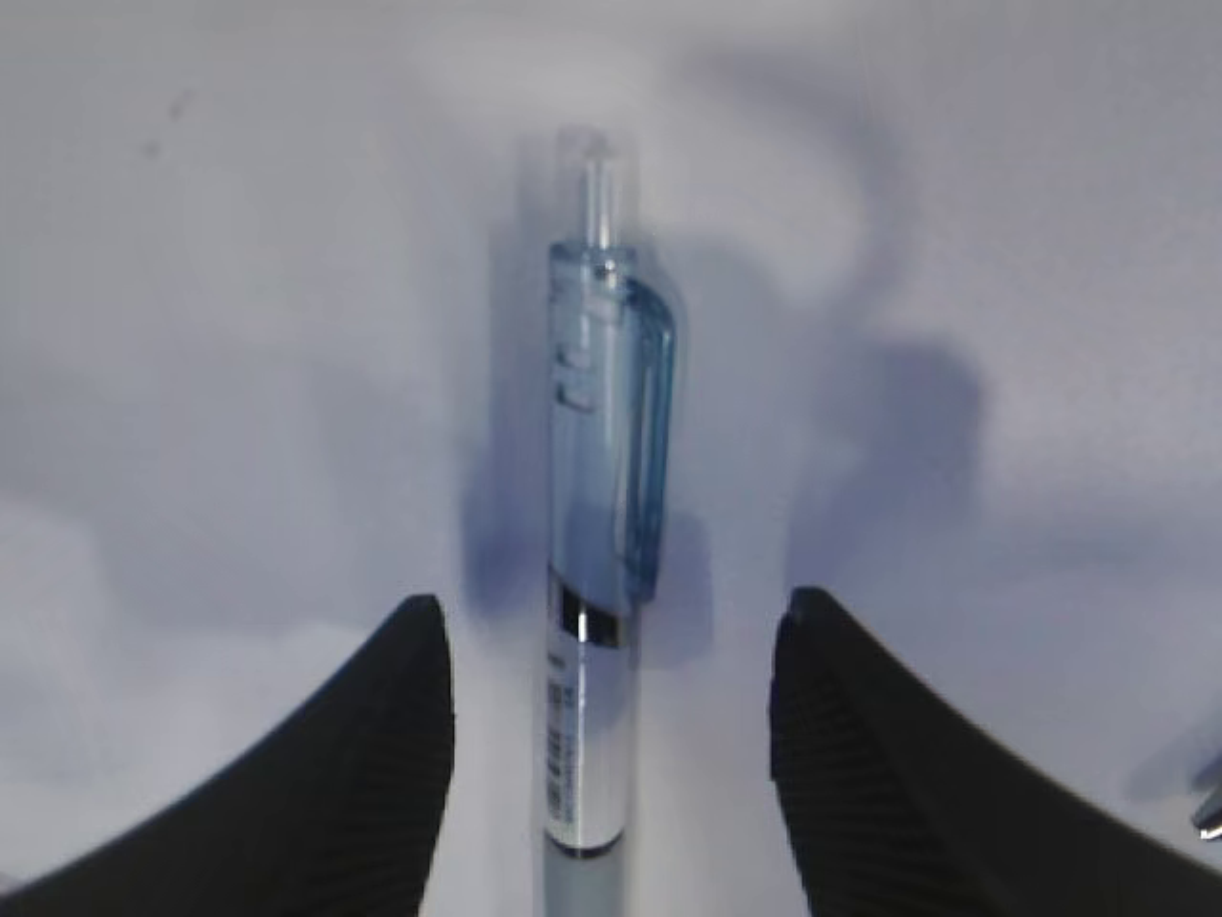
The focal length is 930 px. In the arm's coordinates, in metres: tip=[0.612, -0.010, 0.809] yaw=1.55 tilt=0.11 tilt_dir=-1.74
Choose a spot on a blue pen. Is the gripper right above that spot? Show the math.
Blue pen: pixel (608, 323)
Spot straight below the gripper: (606, 610)
Offset right in the image ≈ 0.000 m
Offset up in the image ≈ 0.036 m
Image right, in the arm's axes = (cos(yaw), sin(yaw)) = (cos(1.55), sin(1.55)) = (0.021, 1.000)
Image up, in the arm's axes = (-sin(yaw), cos(yaw)) = (-1.000, 0.021)
Move = offset right × image right + offset up × image up = 0.000 × (0.021, 1.000) + 0.036 × (-1.000, 0.021) = (-0.036, 0.001) m
New position = tip + move = (0.612, -0.010) + (-0.036, 0.001) = (0.576, -0.009) m
Length of the move = √((-0.036)² + 0.001²) = 0.036 m
Lined up (within 0.02 m)? 0.036 ≥ 0.02, so no
